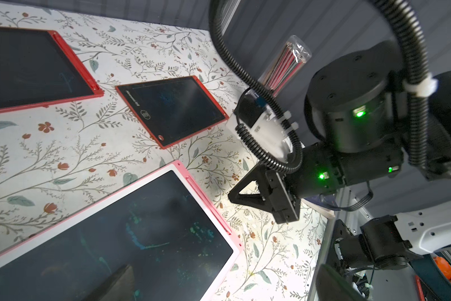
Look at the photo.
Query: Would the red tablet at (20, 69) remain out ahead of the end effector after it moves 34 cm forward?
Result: No.
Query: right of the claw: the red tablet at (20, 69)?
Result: No.
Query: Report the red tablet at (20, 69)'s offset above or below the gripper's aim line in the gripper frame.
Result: 8.3 cm up.
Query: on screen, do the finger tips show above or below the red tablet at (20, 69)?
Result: Below.
